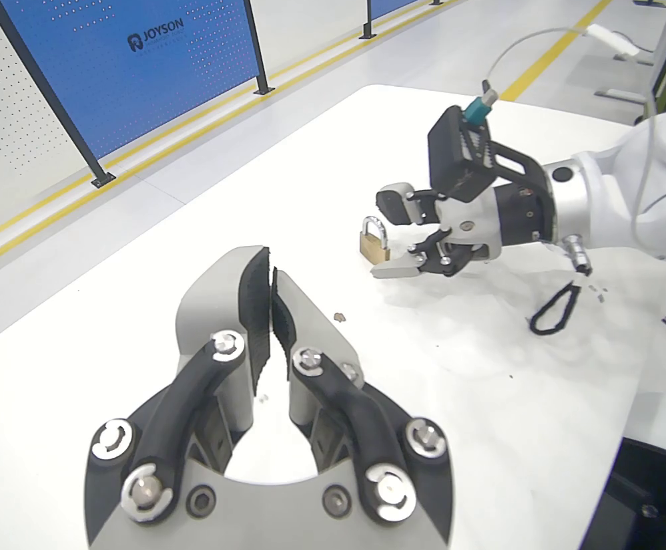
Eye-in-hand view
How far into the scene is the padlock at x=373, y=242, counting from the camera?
Approx. 374 mm.
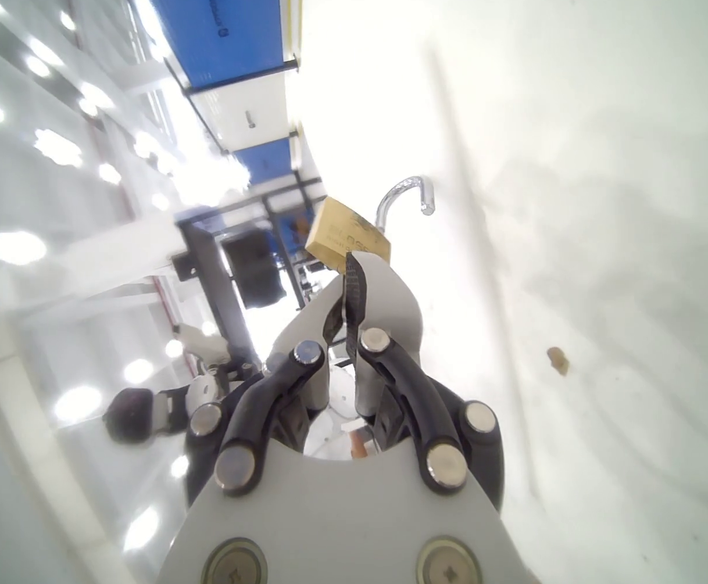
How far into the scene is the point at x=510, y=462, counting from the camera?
Approx. 237 mm.
